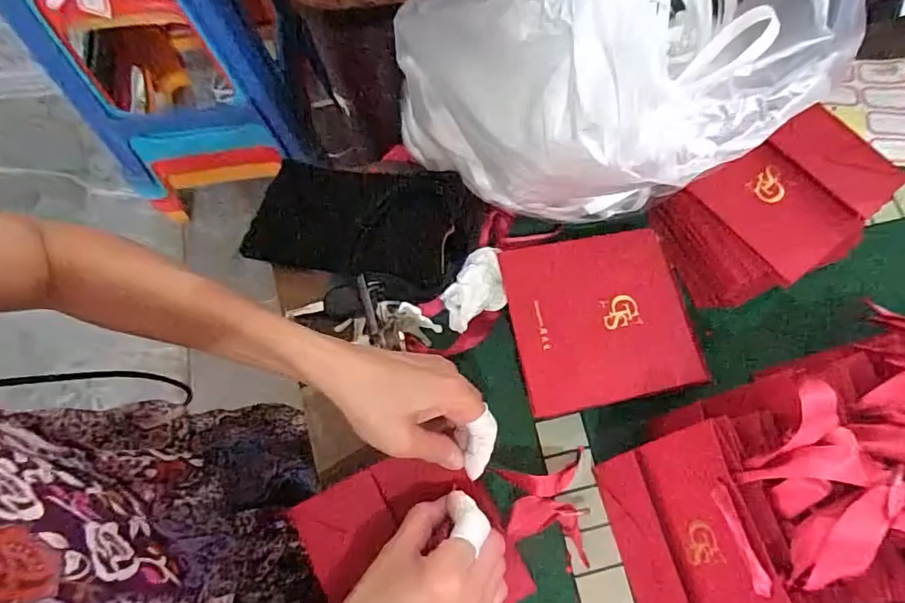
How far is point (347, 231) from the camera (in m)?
0.462
